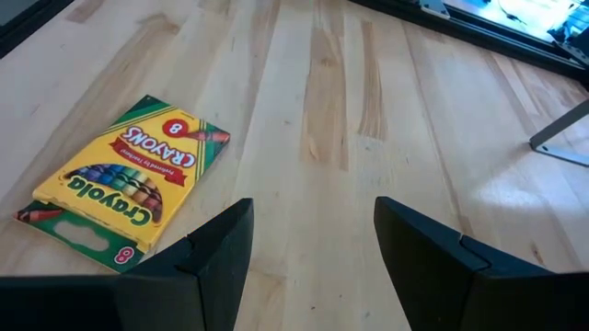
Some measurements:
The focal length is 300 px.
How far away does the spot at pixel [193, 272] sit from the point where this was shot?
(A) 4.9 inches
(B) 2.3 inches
(B)
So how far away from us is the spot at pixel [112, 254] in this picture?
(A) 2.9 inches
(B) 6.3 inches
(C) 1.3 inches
(B)
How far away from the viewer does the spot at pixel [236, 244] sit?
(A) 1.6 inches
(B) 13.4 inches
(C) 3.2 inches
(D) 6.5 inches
(C)
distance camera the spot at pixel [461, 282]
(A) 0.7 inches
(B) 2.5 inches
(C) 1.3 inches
(B)
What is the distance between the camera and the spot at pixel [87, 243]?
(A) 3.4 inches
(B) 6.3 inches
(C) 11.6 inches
(B)
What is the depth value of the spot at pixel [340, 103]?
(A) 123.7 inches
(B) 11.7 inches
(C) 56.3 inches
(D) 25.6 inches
(B)
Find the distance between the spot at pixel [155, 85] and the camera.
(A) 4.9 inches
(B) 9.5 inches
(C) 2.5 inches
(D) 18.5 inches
(B)
